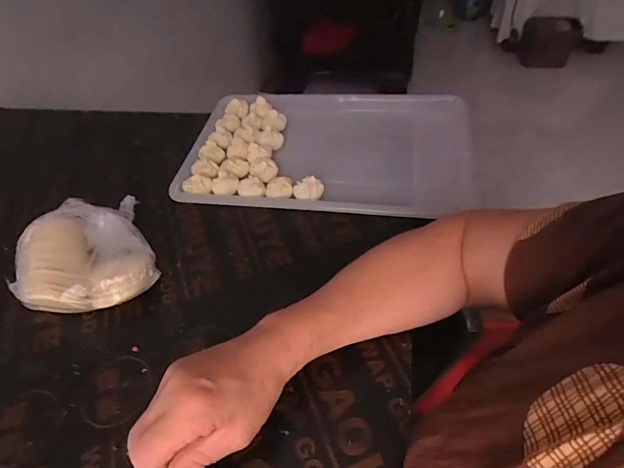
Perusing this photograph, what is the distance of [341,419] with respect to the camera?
32.3cm

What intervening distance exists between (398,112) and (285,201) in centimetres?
23.2

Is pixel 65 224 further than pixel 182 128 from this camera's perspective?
No

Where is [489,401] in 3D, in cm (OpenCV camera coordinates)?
(10.5, 9.9, 23.7)

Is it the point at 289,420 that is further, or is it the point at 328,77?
the point at 328,77

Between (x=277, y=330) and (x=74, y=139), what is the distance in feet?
1.510

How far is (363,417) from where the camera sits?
0.323 meters

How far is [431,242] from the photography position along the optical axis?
35.0 cm

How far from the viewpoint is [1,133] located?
0.583 m

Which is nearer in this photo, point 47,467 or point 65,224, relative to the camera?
point 47,467

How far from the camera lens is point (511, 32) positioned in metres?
1.663

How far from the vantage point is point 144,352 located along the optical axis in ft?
1.217

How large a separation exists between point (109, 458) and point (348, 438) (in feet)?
0.630

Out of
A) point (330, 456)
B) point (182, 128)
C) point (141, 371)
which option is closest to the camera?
point (330, 456)

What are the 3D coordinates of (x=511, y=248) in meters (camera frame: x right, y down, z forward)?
(0.149, 0.011, 0.300)

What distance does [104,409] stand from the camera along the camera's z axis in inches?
13.35

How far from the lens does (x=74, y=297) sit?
0.371m

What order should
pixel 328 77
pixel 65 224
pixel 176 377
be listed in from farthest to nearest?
pixel 328 77
pixel 65 224
pixel 176 377

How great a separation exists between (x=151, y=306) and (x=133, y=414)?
0.108 metres

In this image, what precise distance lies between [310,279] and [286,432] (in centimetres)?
15.2

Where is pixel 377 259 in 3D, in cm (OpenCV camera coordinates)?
(5.8, 2.2, 35.2)

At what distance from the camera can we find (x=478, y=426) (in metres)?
0.233

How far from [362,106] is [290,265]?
282 mm
